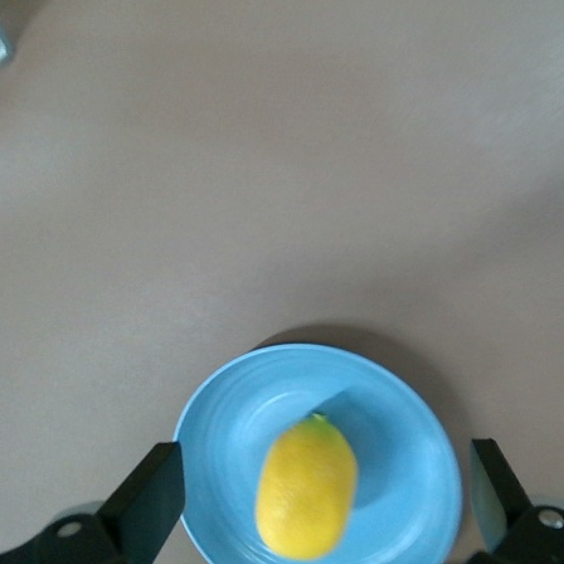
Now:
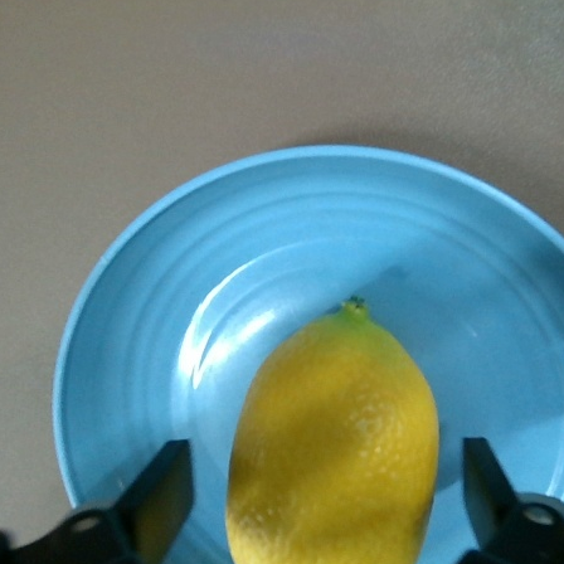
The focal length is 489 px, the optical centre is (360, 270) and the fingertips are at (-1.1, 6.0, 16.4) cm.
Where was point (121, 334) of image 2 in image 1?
[203, 420]
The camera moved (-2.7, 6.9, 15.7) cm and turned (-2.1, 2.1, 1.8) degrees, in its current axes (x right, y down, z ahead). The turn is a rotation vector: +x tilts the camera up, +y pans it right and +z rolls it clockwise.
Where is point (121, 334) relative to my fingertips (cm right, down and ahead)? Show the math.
Match in image 1: (203, 420)
Lens distortion: small
With the camera's turn undone = (203, 420) rotated by (2.1, -2.1, -1.8) degrees = (189, 407)
Shift in y = 407 - 334 = 73 px
Pixels from centre = 407 - 270 = 137 px
Depth = (focal length × move down - pixels from centre × move ahead) / shift = (489 × 6.9 - 137 × 15.7) / 73 = (3374.1 - 2150.9) / 73 = 1223.2 / 73 = 16.8 cm
Right of the camera = (x - centre x) × depth / focal length = (121 - 360) × 16.8 / 489 = -8.2 cm
Down from the camera = (y - centre y) × depth / focal length = (334 - 270) × 16.8 / 489 = 2.2 cm
From the fingertips = (right, down, depth) - fingertips = (-8.2, 2.2, 16.8) - (-1.1, 6.0, 16.4) = (-7.1, -3.8, 0.4) cm
Between the fingers? no
